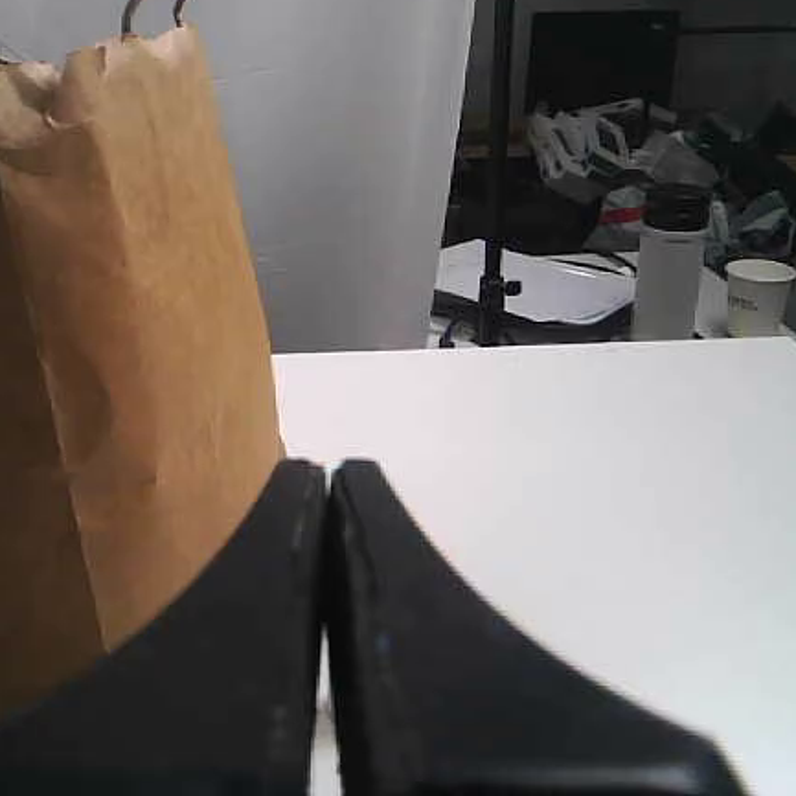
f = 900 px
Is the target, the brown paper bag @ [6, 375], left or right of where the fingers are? Hmm, left.
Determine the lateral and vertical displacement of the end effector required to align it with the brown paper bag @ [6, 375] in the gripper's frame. You'd move 0.087 m left and 0.031 m down.
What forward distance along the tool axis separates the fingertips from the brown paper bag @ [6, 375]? 0.135 m more.
